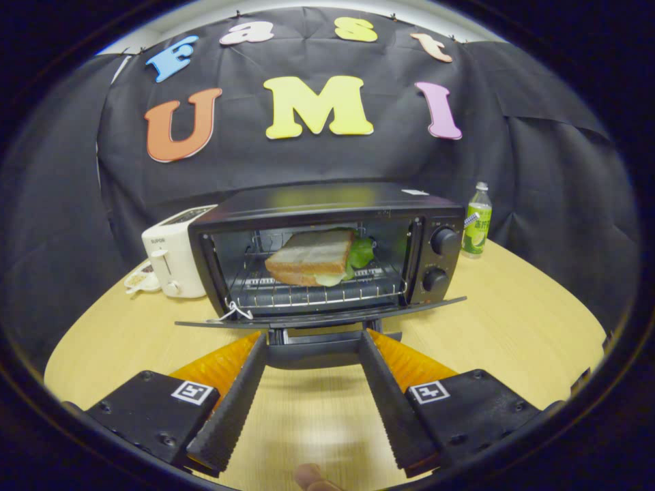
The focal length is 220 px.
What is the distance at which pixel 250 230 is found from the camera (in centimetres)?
21.1

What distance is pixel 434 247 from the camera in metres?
0.24

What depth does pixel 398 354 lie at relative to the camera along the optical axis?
10.7 centimetres

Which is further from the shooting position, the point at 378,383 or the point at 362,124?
the point at 362,124

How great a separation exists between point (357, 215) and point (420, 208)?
0.235 feet

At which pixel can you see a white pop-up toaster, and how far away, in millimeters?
(173,256), 307 millimeters

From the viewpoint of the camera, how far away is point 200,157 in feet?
1.86

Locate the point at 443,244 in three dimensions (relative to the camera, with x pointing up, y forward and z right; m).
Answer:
(0.003, 0.233, 0.133)

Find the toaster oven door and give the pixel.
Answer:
(323, 318)

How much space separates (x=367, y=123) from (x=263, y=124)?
33.0 cm

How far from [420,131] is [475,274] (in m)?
0.58

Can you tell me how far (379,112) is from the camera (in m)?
0.62

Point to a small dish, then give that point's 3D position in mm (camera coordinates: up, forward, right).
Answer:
(141, 279), at (-86, 377, -427)

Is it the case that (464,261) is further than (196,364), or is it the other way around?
(464,261)

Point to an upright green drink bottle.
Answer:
[477, 221]

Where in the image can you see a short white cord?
(233,309)

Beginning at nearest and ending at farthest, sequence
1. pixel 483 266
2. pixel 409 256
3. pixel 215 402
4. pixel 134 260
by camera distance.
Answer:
pixel 215 402 < pixel 409 256 < pixel 483 266 < pixel 134 260

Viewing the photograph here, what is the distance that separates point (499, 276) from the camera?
1.229 ft

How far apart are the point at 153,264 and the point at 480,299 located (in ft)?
1.94

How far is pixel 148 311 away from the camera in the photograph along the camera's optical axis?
0.30 metres

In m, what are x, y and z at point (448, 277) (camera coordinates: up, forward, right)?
(-0.047, 0.266, 0.163)

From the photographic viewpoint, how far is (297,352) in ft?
0.46
